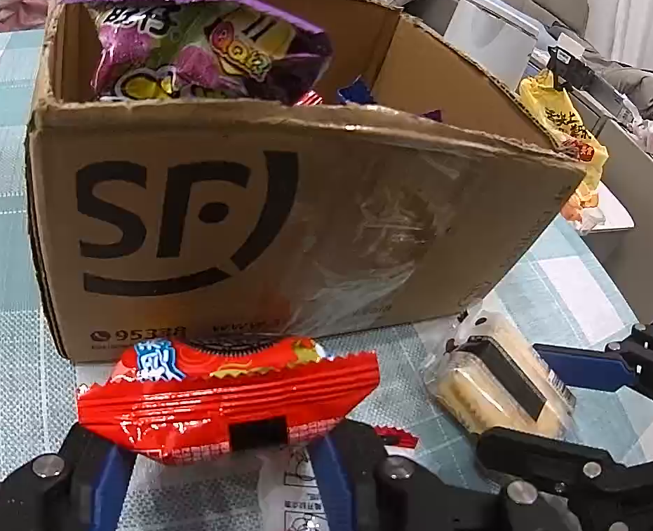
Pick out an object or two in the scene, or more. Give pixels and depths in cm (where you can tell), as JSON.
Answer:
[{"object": "red snack packet", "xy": [235, 401], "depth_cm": 8.7}, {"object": "open SF Express cardboard box", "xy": [271, 224], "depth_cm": 13.0}, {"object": "purple snack bag", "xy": [206, 50]}]

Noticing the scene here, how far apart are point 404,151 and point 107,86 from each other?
90 mm

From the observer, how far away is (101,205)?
10.0cm

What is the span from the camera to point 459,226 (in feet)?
0.561

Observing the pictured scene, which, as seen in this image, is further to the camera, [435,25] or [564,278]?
[435,25]

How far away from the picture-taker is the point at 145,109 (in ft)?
0.280

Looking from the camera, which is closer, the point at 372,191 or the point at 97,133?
the point at 97,133

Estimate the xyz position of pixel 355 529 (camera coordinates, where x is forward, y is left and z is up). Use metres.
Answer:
(0.068, -0.008, -0.048)

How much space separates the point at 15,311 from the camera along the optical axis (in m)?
0.159

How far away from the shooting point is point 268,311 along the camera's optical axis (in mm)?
170

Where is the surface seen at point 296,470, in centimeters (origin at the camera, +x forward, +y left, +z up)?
(14.4, 0.8, -7.4)

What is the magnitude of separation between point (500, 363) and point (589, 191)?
2.303 feet

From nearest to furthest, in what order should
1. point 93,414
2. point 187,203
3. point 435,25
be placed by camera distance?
point 93,414 < point 187,203 < point 435,25

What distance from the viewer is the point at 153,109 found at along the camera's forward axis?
0.283 ft

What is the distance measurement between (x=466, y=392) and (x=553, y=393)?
0.162 ft

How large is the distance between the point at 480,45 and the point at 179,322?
752 mm

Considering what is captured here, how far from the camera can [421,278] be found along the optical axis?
0.636 ft

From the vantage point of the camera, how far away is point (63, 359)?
15.6cm
